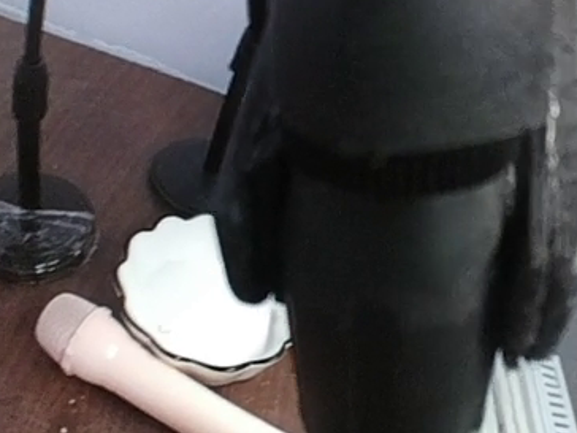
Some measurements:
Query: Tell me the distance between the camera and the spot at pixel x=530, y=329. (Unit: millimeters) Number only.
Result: 52
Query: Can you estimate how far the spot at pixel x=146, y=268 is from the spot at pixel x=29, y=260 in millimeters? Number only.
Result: 90
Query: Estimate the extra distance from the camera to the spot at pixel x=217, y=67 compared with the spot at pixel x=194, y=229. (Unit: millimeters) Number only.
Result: 286
